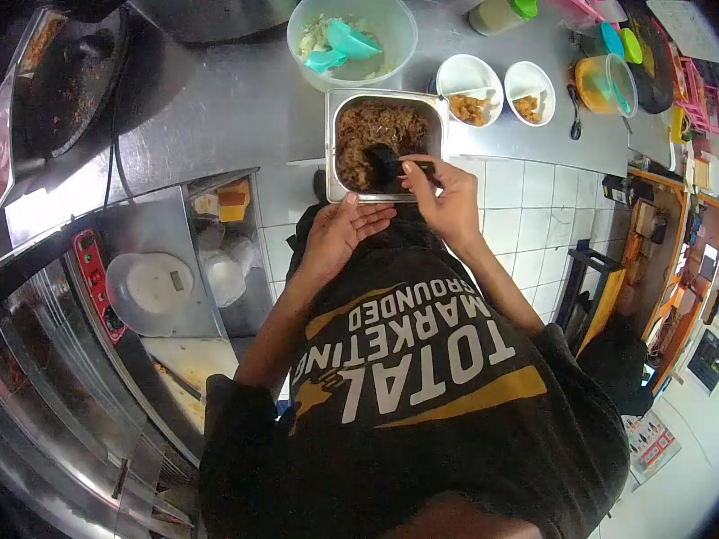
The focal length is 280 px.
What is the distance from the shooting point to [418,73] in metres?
0.42

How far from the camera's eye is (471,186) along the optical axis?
293mm

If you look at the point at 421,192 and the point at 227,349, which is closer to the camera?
the point at 421,192

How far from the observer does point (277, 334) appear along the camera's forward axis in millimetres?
365

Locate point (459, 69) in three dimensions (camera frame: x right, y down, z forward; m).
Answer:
(0.160, -0.321, 0.338)

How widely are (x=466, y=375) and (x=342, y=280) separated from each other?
0.699ft

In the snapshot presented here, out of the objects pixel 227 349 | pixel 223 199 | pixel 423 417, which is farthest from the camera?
pixel 223 199

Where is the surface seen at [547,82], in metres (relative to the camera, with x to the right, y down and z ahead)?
(0.362, -0.361, 0.349)

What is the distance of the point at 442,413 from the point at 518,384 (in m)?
0.07

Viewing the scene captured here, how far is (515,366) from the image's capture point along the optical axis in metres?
0.22

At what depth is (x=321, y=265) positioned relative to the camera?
36.1 centimetres

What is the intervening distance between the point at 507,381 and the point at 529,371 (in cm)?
2.8

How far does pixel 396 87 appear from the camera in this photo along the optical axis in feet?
1.27

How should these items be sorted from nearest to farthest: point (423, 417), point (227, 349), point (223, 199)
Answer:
point (423, 417), point (227, 349), point (223, 199)

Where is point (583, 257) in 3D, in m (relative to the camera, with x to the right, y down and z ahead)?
(1.709, -0.091, 1.600)

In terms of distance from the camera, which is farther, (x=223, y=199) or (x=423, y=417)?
(x=223, y=199)

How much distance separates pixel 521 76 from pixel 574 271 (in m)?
1.97

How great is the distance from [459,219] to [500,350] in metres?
0.15

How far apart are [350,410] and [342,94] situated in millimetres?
358

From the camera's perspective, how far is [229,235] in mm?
1048

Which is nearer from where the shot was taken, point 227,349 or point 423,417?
point 423,417

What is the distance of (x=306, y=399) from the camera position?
226 mm

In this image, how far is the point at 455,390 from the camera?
21.4 cm
